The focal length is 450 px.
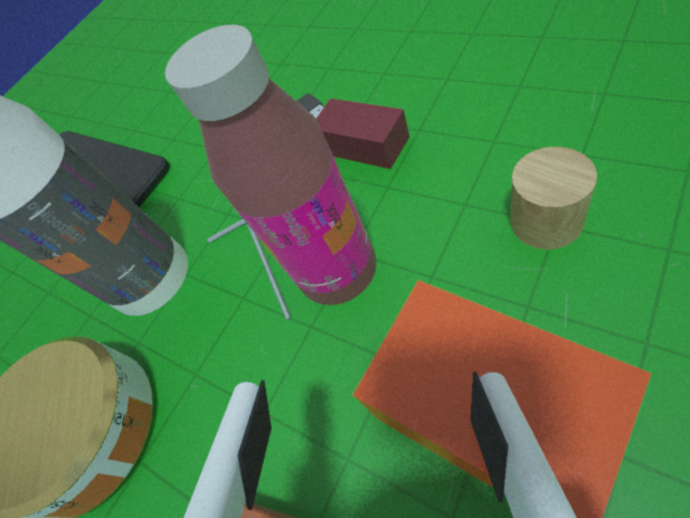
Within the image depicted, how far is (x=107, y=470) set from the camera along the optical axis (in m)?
0.207

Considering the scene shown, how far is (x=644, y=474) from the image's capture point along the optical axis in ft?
0.539

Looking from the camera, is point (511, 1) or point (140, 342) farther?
point (511, 1)

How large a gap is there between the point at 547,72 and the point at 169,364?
0.950 feet

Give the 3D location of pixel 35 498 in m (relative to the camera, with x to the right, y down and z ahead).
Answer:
(-0.133, 0.103, 0.191)

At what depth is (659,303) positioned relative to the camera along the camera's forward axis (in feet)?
0.633

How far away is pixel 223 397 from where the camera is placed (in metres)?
0.230

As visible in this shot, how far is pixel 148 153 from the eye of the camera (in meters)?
0.345

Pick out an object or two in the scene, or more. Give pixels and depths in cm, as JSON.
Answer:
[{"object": "can", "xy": [65, 430], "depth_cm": 20.5}, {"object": "cylinder", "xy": [551, 197], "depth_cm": 19.5}, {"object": "bottle", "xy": [273, 165], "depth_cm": 15.6}, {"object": "plug", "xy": [311, 104], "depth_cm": 32.0}, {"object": "block", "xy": [540, 374], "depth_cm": 15.3}, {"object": "hex key", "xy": [263, 260], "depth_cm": 26.5}]

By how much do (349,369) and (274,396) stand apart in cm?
4.0

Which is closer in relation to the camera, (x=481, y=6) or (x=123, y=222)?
(x=123, y=222)

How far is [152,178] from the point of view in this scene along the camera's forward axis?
329 mm

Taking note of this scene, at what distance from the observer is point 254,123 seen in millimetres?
148

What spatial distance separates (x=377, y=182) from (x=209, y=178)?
0.417 feet

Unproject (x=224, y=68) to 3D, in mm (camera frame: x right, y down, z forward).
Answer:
(-36, -57, 134)

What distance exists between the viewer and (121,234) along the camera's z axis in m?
0.233

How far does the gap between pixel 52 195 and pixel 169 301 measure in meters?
0.095

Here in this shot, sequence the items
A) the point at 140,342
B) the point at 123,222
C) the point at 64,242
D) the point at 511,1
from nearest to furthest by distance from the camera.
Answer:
1. the point at 64,242
2. the point at 123,222
3. the point at 140,342
4. the point at 511,1
